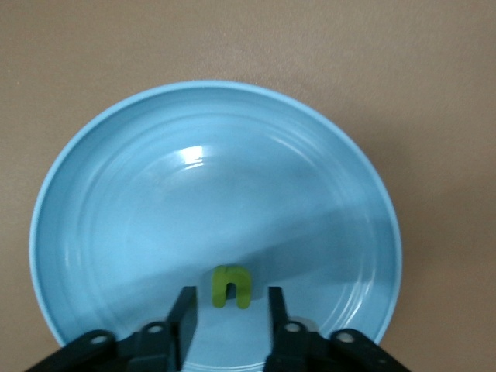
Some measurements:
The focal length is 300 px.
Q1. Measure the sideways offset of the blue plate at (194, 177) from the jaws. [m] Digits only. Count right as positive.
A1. -0.021

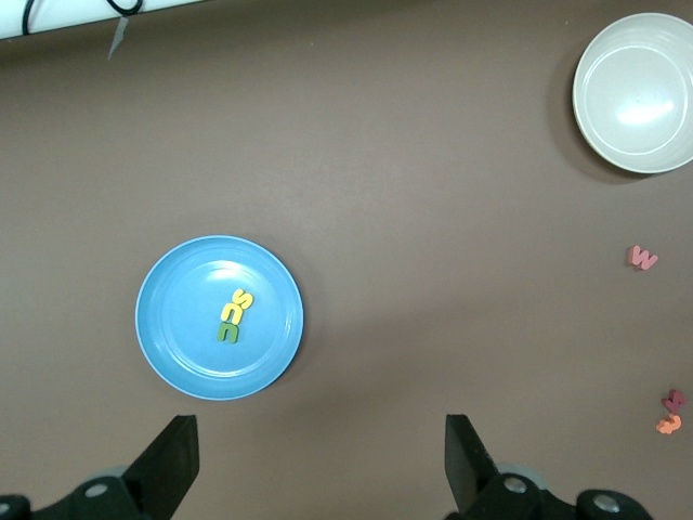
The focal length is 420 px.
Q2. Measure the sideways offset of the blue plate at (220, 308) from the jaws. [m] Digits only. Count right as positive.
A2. -0.149

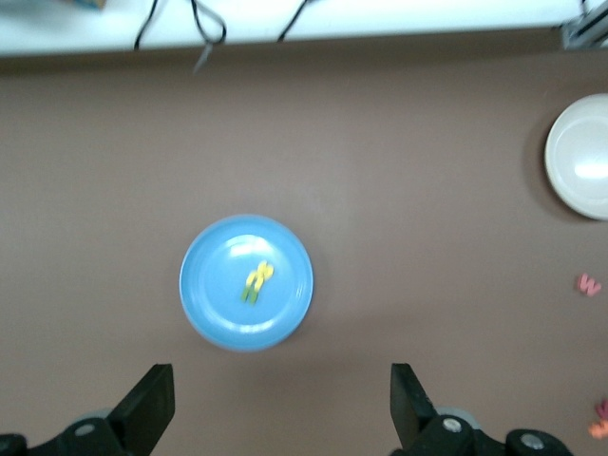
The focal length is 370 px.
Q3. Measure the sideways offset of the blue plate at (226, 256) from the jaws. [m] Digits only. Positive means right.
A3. -0.114

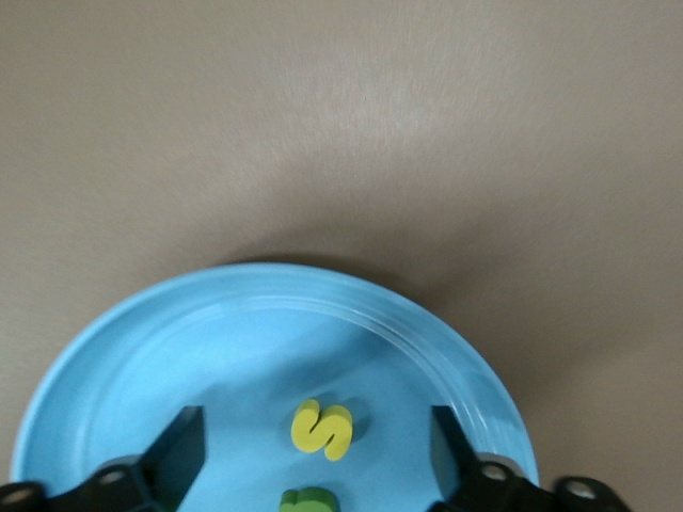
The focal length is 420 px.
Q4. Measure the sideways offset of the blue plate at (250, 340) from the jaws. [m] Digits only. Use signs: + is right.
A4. -0.027

